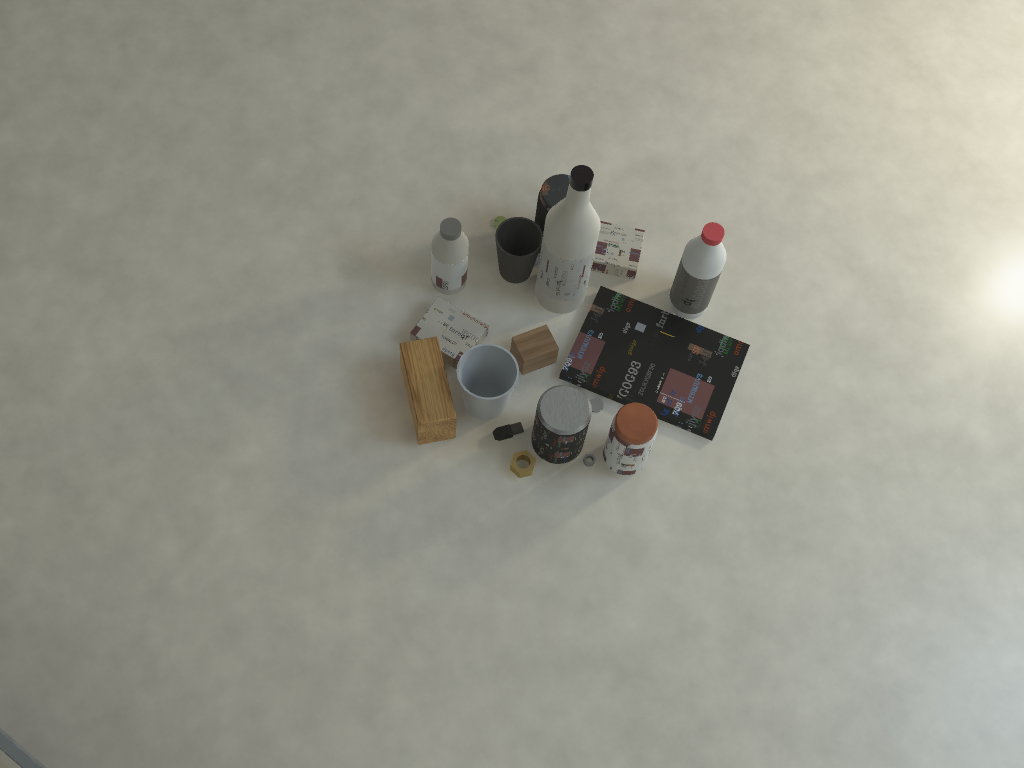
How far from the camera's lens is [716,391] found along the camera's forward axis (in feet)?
6.14

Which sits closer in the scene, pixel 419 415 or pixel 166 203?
pixel 419 415

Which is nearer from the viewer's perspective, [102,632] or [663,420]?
[102,632]

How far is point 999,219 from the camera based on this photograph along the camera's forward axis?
2052 millimetres

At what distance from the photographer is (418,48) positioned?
2.13 meters

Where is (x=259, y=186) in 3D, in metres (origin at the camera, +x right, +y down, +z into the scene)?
(-0.387, -0.303, 1.994)

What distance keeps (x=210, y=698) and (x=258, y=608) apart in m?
0.13

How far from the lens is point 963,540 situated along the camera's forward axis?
1810 millimetres

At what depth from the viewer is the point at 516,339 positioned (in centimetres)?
185.4

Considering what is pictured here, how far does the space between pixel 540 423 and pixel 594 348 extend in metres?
0.20

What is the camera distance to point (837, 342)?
1.94m

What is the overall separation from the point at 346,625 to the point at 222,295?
53.2 cm

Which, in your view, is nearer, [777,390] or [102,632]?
[102,632]

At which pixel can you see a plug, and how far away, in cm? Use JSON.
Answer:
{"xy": [507, 431], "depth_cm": 182.4}

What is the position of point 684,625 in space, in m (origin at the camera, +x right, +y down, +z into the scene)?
(0.230, 0.322, 1.732)

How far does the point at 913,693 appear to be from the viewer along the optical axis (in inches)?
67.35

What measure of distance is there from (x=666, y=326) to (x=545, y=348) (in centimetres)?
19.3

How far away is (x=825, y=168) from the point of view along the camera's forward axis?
207.4cm
